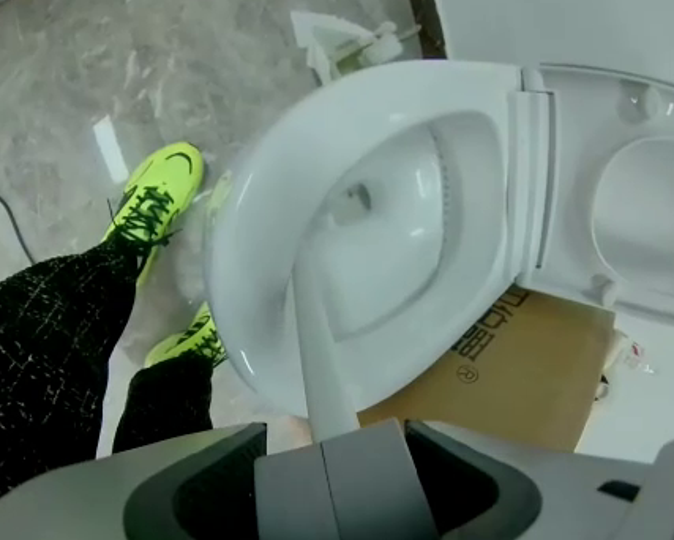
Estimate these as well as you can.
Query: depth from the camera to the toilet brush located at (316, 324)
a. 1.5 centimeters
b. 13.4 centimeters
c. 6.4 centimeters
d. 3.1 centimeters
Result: b. 13.4 centimeters
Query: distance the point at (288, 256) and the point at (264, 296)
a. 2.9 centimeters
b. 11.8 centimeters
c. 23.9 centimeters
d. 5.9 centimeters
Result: a. 2.9 centimeters
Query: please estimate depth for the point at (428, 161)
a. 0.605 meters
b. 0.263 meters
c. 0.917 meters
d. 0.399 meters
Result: d. 0.399 meters
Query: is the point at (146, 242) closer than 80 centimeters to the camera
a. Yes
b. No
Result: a. Yes
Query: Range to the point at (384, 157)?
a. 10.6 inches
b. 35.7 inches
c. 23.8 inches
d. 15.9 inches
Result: d. 15.9 inches
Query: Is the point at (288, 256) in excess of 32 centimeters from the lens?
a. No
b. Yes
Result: a. No
